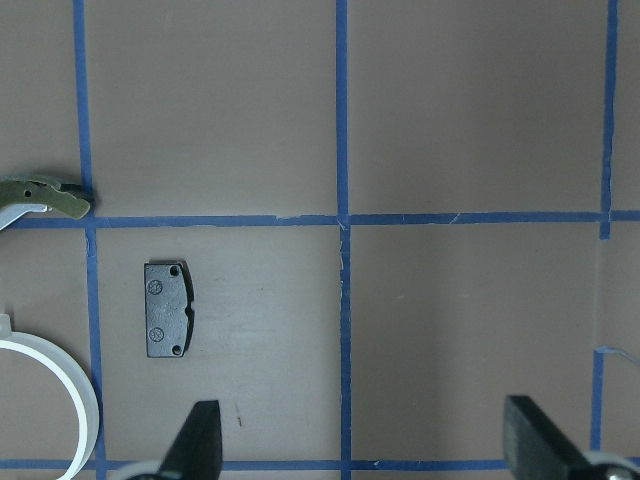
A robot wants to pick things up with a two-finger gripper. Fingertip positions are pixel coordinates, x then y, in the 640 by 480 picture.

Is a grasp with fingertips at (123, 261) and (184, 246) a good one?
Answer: No

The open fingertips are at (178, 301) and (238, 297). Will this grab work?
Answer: No

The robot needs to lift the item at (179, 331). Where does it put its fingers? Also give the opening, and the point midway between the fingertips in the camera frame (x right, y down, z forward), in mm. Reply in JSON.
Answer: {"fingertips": [[137, 308], [204, 309]], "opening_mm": 64, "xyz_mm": [-146, 66, 438]}

